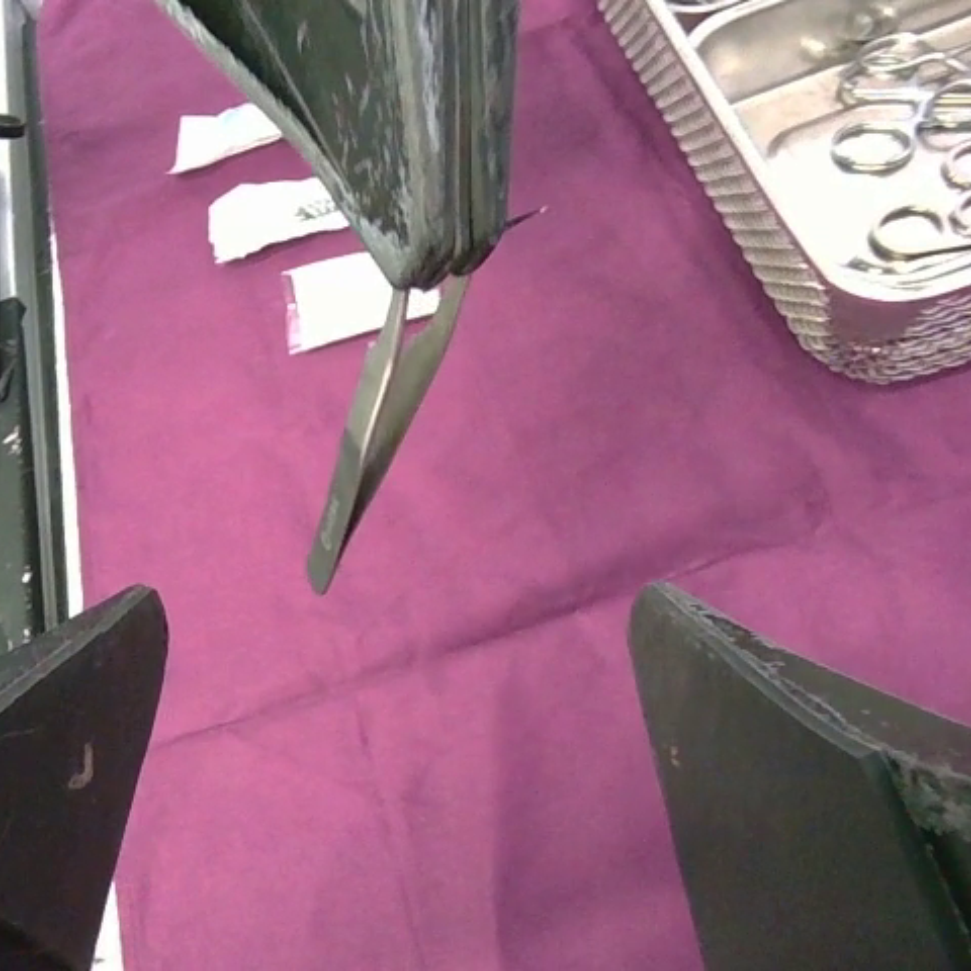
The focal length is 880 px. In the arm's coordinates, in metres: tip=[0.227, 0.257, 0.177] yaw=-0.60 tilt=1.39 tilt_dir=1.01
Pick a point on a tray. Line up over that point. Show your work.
Tray: pixel (759, 65)
Spot straight below the gripper: (527, 788)
Gap right in the picture ≈ 0.130 m
Gap up in the picture ≈ 0.304 m
Picture right, in the arm's axes = (cos(yaw), sin(yaw)) = (cos(-0.60), sin(-0.60)) = (0.825, -0.565)
Picture up, in the arm's axes = (-sin(yaw), cos(yaw)) = (0.565, 0.825)
Move = gap right * picture right + gap up * picture up = 0.130 * (0.825, -0.565) + 0.304 * (0.565, 0.825) = (0.279, 0.177) m
Goal = tip + move = (0.227, 0.257) + (0.279, 0.177) = (0.506, 0.434) m
Length of the move = sqrt(0.279^2 + 0.177^2) = 0.330 m
Lined up before moving (within 0.02 m)? 0.330 >= 0.02, so no
